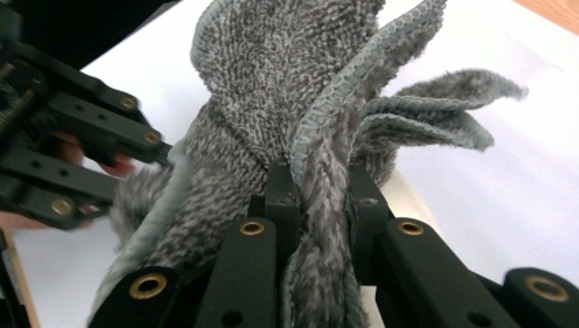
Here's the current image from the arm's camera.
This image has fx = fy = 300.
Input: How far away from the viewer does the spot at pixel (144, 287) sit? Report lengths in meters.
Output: Roughly 0.057 meters.
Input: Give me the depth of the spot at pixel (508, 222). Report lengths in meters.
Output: Roughly 0.208 meters.
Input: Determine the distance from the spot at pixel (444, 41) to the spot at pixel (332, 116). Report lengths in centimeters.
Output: Roughly 24.8 centimeters.
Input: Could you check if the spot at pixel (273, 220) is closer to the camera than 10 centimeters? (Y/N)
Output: Y.
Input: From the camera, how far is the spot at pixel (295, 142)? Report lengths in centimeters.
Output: Roughly 8.8 centimeters.
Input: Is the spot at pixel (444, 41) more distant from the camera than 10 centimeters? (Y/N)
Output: Y.
